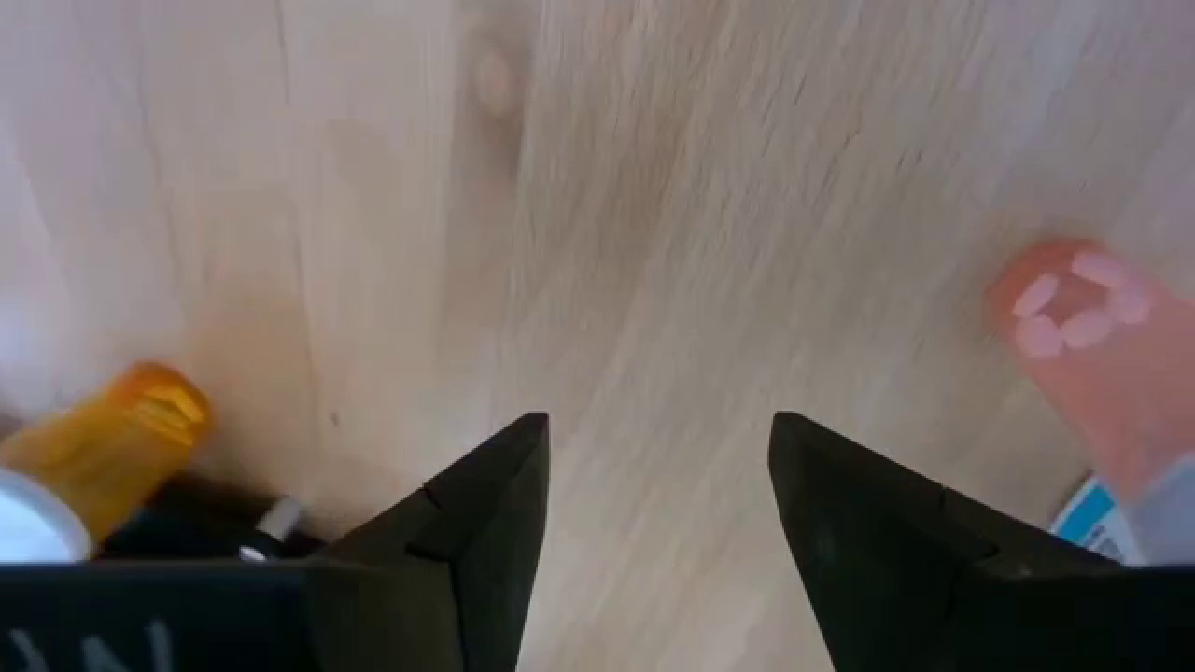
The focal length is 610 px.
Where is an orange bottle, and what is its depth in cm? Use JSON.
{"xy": [94, 458], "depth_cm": 19.9}
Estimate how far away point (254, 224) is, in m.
0.190
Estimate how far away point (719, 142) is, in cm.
11.1
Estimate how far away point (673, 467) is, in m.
0.154
